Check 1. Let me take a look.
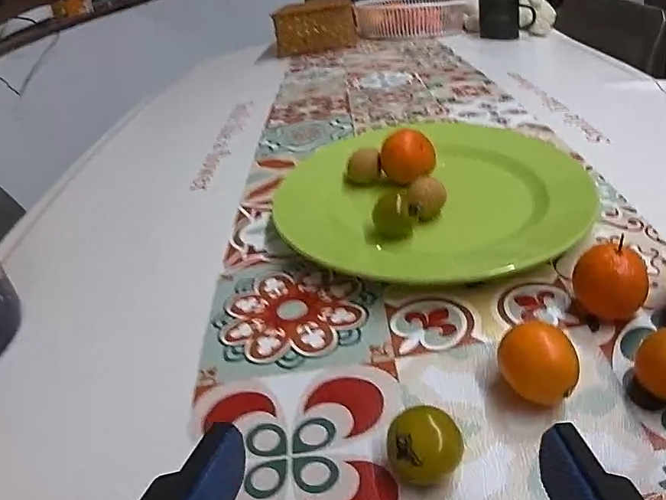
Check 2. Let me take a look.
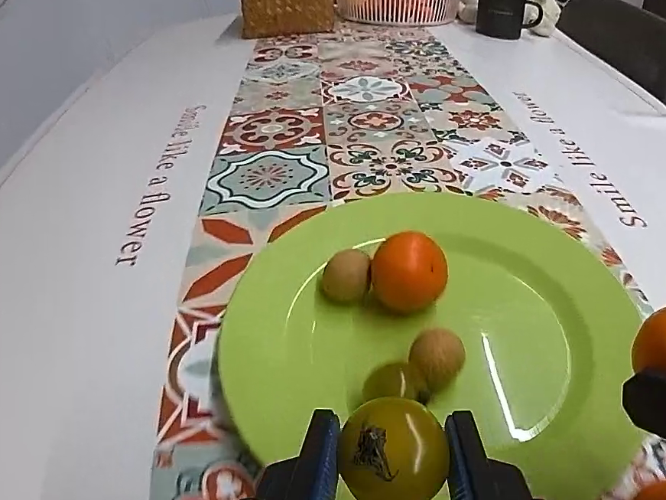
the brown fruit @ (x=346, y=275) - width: 26 millimeters
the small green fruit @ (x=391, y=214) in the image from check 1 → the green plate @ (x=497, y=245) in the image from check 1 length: 64 millimeters
